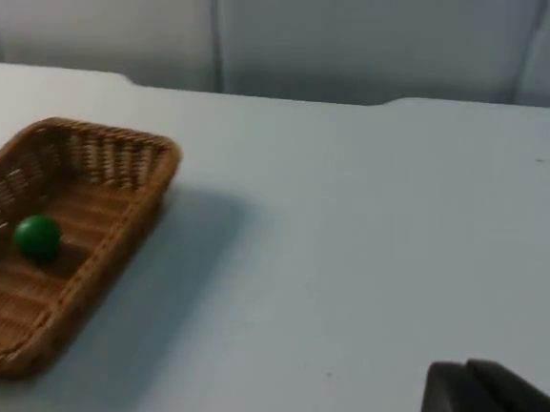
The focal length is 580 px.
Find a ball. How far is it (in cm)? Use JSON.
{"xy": [37, 236], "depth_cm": 55.8}
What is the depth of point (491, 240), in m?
0.574
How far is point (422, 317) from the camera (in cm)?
51.1
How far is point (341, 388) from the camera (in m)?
0.463
